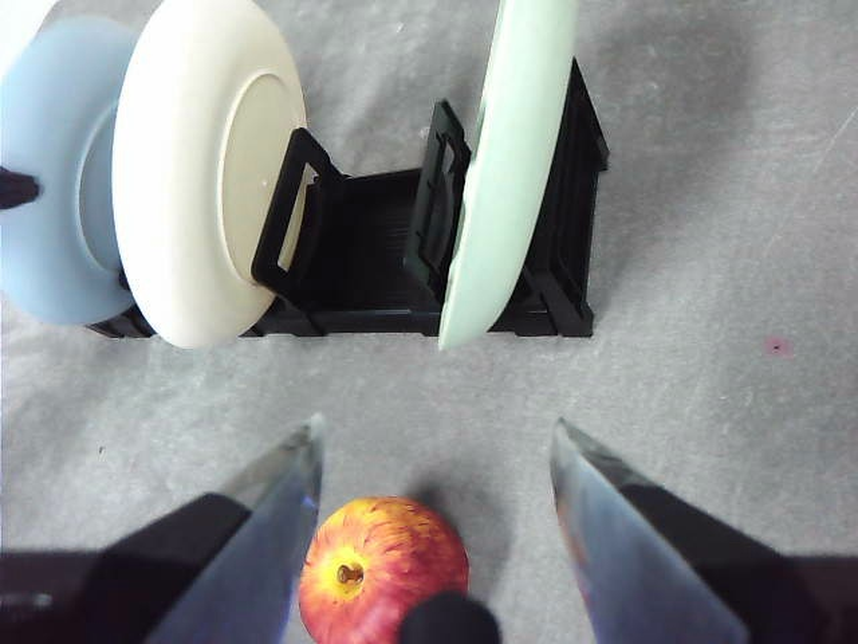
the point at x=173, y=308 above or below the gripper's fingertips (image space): Above.
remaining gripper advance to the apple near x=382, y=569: 79 millimeters.
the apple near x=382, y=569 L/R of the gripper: Left.
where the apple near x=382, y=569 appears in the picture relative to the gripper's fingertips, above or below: Below.
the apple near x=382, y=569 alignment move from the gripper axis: 23 millimeters left and 113 millimeters down.
